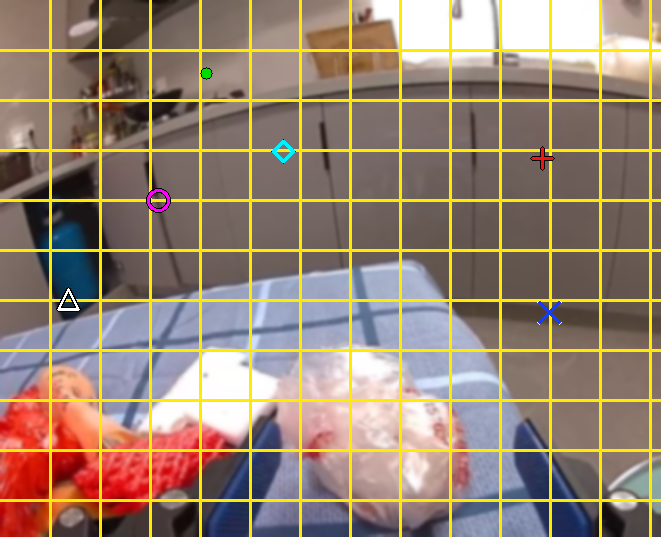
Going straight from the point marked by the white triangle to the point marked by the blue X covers 2.1 m.
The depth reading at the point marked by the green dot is 1.8 m.
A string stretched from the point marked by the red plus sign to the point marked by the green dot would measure 1.7 m.
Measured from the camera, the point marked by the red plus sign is 0.9 m away.
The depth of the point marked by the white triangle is 1.6 m.
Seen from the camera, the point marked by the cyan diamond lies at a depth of 1.2 m.
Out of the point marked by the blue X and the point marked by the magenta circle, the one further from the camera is the point marked by the magenta circle.
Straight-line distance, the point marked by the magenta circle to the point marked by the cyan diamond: 0.7 m.
